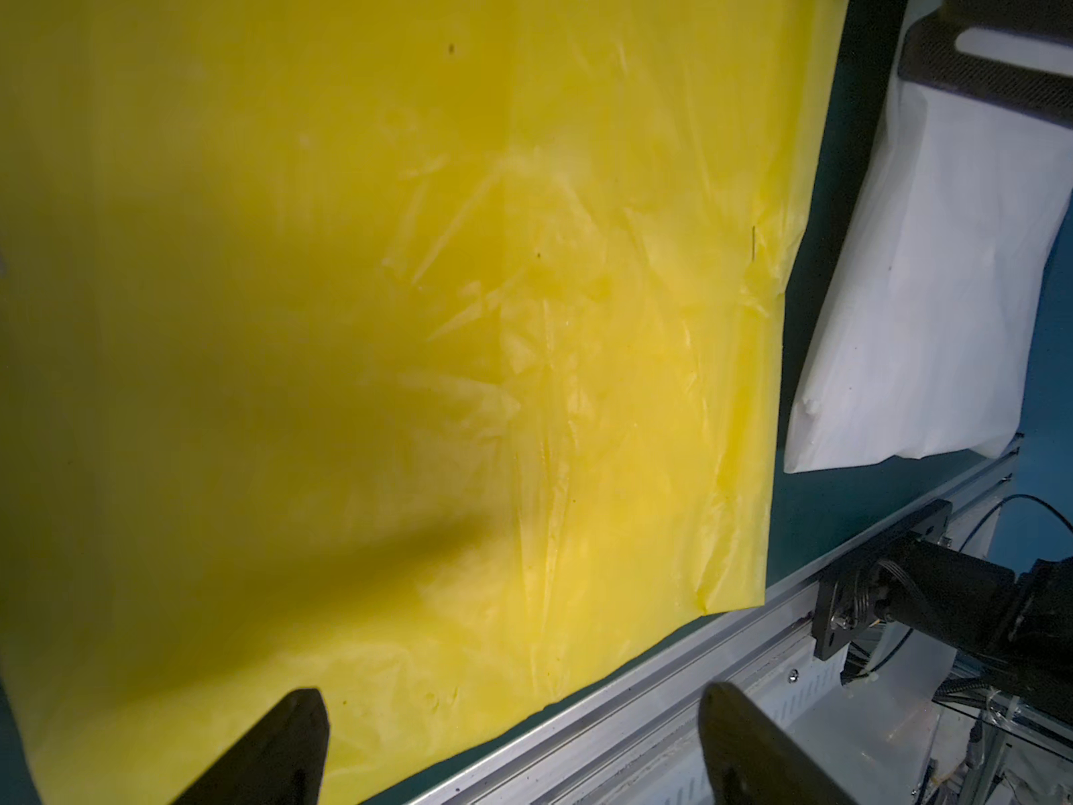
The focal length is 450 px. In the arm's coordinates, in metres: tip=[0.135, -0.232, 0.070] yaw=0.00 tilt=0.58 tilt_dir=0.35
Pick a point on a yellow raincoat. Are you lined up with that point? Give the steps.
Yellow raincoat: pixel (368, 314)
Where the gripper would land: (432, 548)
Offset right in the image: about -0.013 m
Offset up in the image: about 0.066 m
Image right, in the arm's axes = (cos(yaw), sin(yaw)) = (cos(0.00), sin(0.00)) = (1.000, 0.000)
Image up, in the arm's axes = (-sin(yaw), cos(yaw)) = (0.000, 1.000)
Move = offset right * image right + offset up * image up = -0.013 * (1.000, 0.000) + 0.066 * (0.000, 1.000) = (-0.013, 0.066) m
New position = tip + move = (0.135, -0.232) + (-0.013, 0.066) = (0.122, -0.166) m
Length of the move = sqrt((-0.013)^2 + 0.066^2) = 0.067 m
Lined up (within 0.02 m)? 0.067 >= 0.02, so no
